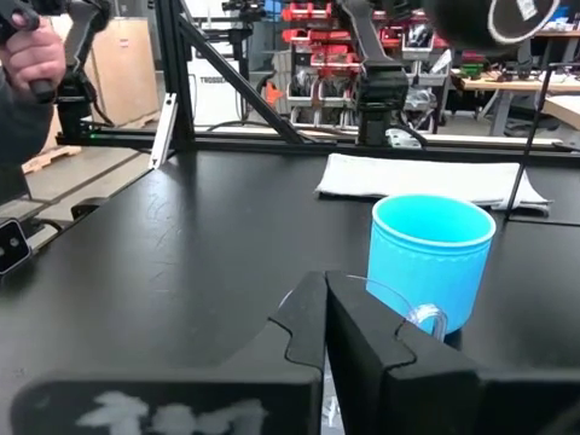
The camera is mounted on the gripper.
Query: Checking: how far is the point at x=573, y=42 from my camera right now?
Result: 3520 mm from the camera.
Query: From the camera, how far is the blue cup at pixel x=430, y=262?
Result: 263 mm or so.
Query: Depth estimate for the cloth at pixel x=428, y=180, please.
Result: 583 mm.
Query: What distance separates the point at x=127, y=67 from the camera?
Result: It's 3640 mm away.
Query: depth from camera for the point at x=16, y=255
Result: Depth: 394 mm.
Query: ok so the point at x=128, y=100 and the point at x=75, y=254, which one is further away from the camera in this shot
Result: The point at x=128, y=100 lies farther out.
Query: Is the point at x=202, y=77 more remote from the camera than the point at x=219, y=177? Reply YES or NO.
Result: YES
